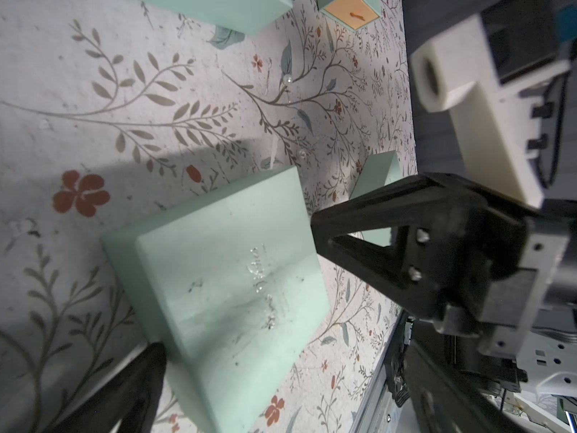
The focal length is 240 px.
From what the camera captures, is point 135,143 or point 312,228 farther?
point 312,228

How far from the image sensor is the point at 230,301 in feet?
0.317

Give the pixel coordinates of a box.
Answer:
(245, 10)

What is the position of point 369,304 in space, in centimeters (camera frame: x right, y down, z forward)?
(10.4, 10.6, 31.7)

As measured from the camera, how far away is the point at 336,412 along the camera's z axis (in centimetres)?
23.8

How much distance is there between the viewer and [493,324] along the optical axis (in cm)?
10.8

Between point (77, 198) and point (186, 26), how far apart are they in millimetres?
98

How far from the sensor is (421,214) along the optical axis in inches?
4.73

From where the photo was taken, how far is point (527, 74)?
0.326ft

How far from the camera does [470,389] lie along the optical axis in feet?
0.230

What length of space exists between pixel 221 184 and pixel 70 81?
73 millimetres

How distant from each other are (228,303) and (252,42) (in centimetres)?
16.0

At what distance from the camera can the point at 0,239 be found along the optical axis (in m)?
0.073

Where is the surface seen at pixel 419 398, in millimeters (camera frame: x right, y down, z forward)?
(46, 60, 86)

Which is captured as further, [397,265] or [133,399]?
[397,265]

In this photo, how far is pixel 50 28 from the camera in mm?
84

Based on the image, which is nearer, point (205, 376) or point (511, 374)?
point (205, 376)

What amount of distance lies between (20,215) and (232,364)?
0.287 feet
